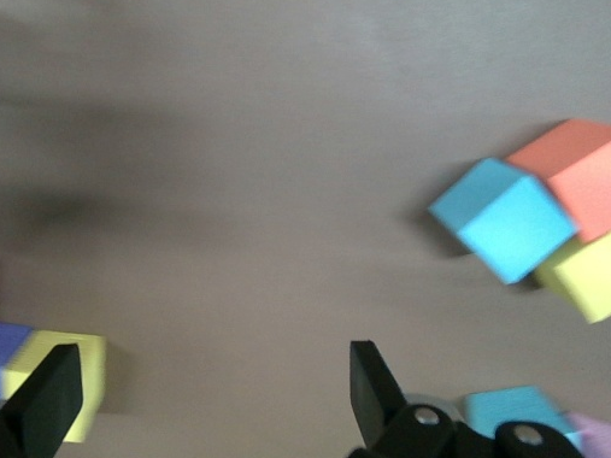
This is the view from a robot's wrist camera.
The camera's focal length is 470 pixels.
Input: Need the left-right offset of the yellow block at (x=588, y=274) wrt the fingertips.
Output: right by 26.3 cm
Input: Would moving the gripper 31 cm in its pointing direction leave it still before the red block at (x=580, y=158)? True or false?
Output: false
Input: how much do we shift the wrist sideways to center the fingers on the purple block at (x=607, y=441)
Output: right by 33.1 cm
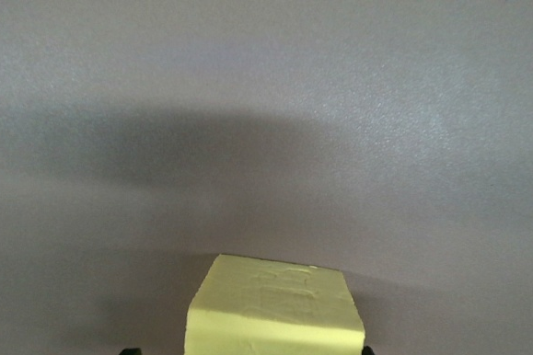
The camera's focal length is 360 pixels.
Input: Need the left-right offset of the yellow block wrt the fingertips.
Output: right by 1.1 cm
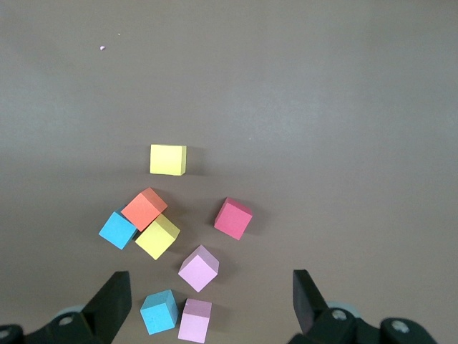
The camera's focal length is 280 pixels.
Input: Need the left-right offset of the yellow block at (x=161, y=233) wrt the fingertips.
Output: left by 12.9 cm
